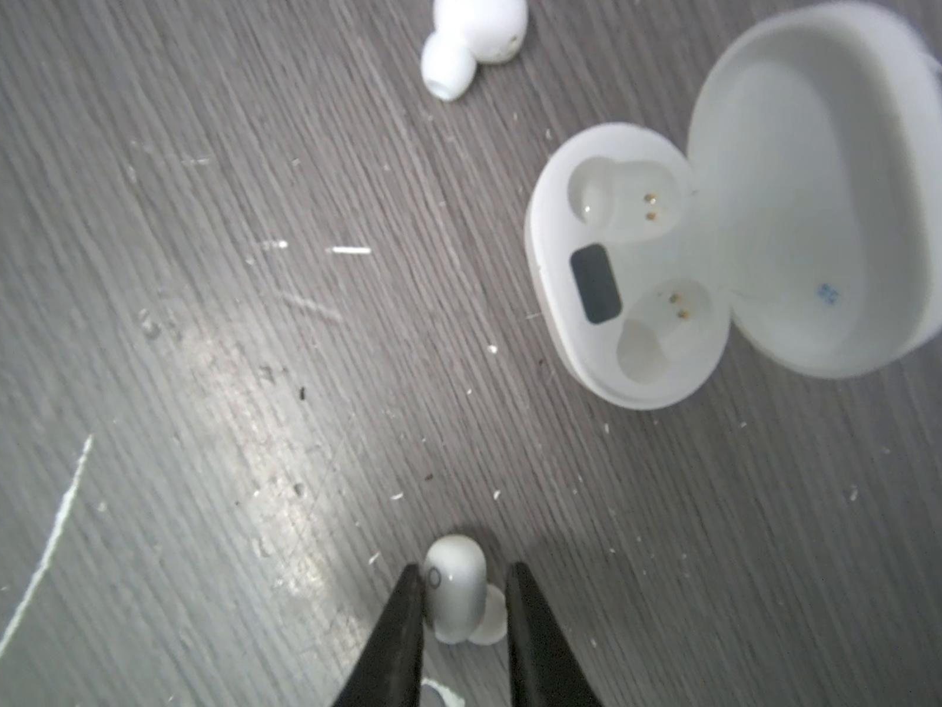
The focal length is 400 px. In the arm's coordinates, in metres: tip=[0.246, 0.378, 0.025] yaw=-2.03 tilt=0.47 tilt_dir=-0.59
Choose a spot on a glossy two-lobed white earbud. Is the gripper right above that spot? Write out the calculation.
Glossy two-lobed white earbud: pixel (467, 614)
Where the gripper would land: (462, 582)
Gap right in the picture ≈ 0.001 m
Gap up in the picture ≈ -0.007 m
Picture right, in the arm's axes = (cos(yaw), sin(yaw)) = (cos(-2.03), sin(-2.03)) = (-0.443, -0.896)
Picture up, in the arm's axes = (-sin(yaw), cos(yaw)) = (0.896, -0.443)
Move = gap right × picture right + gap up × picture up = 0.001 × (-0.443, -0.896) + (-0.007) × (0.896, -0.443) = (-0.007, 0.002) m
New position = tip + move = (0.246, 0.378) + (-0.007, 0.002) = (0.239, 0.380) m
Distance to move = √((-0.007)² + 0.002²) = 0.007 m
Lined up (within 0.02 m)? 0.007 < 0.02, so yes
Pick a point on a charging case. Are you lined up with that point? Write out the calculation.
Charging case: pixel (805, 231)
Where the gripper would land: (462, 582)
Gap right in the picture ≈ 0.059 m
Gap up in the picture ≈ 0.072 m
Picture right, in the arm's axes = (cos(yaw), sin(yaw)) = (cos(-2.03), sin(-2.03)) = (-0.443, -0.896)
Picture up, in the arm's axes = (-sin(yaw), cos(yaw)) = (0.896, -0.443)
Move = gap right × picture right + gap up × picture up = 0.059 × (-0.443, -0.896) + 0.072 × (0.896, -0.443) = (0.038, -0.085) m
New position = tip + move = (0.246, 0.378) + (0.038, -0.085) = (0.284, 0.293) m
Distance to move = √(0.038² + (-0.085)²) = 0.093 m
Lined up (within 0.02 m)? 0.093 ≥ 0.02, so no
